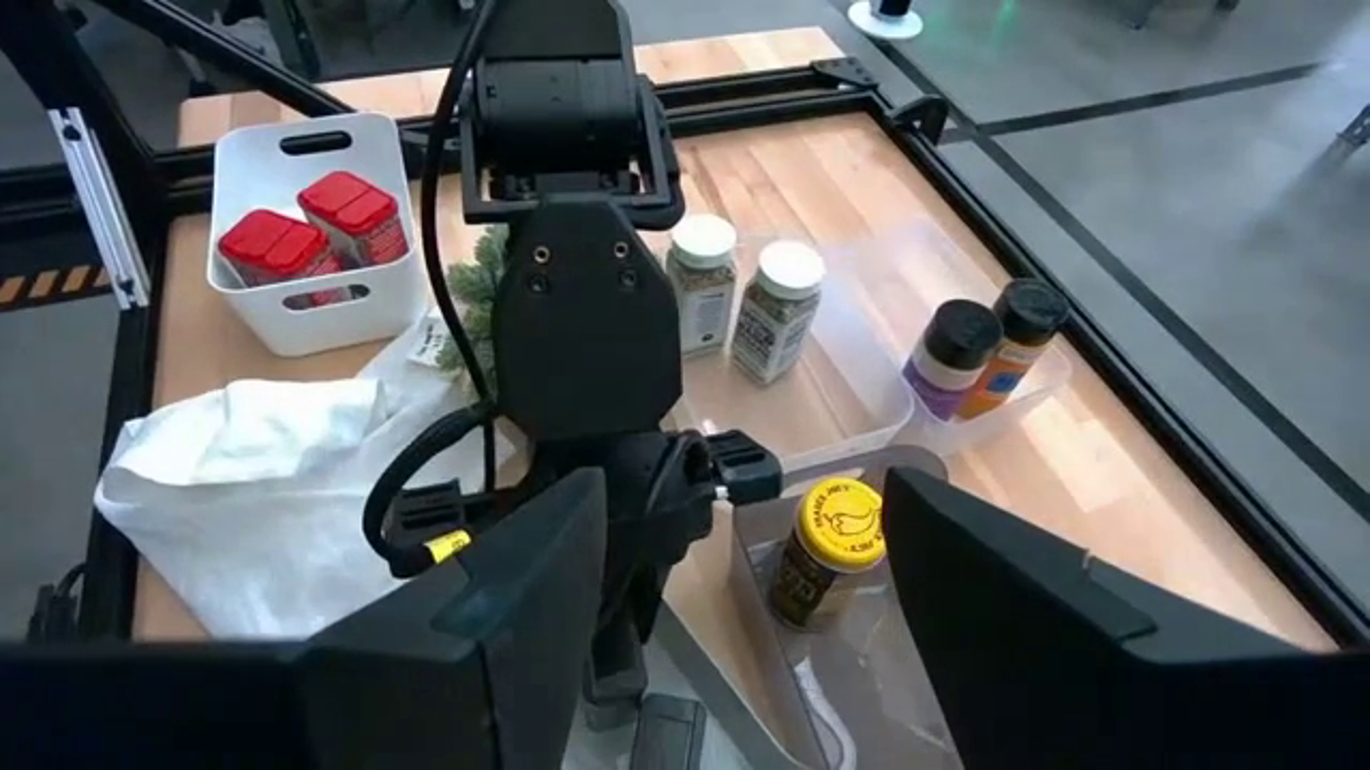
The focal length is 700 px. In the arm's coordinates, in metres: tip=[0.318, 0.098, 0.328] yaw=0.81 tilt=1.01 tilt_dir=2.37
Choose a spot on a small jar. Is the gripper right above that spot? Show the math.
Small jar: at (778, 311)
Where the gripper would land: below the picture
Offset right in the picture ~ 0.060 m
Offset up in the picture ~ 0.281 m
Picture right, in the arm's axes = (cos(yaw), sin(yaw)) = (cos(0.81), sin(0.81)) = (0.689, 0.724)
Picture up, in the arm's axes = (-sin(yaw), cos(yaw)) = (-0.724, 0.689)
Move = offset right * picture right + offset up * picture up = 0.060 * (0.689, 0.724) + 0.281 * (-0.724, 0.689) = (-0.162, 0.237) m
New position = tip + move = (0.318, 0.098) + (-0.162, 0.237) = (0.156, 0.335) m
Length of the move = sqrt((-0.162)**2 + 0.237**2) = 0.287 m
Lined up (within 0.02 m)? 0.287 >= 0.02, so no
